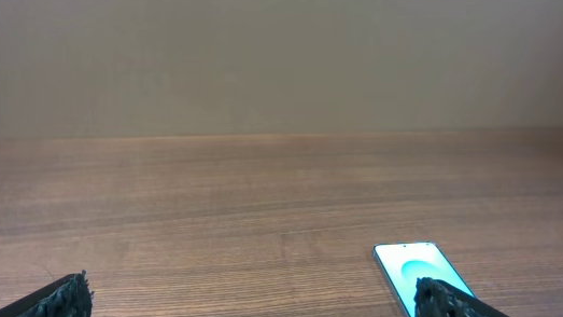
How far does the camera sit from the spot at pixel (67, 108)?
55.1 cm
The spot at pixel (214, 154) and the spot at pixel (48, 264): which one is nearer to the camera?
The spot at pixel (48, 264)
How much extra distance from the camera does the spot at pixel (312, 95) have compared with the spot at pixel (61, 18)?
12.9 cm
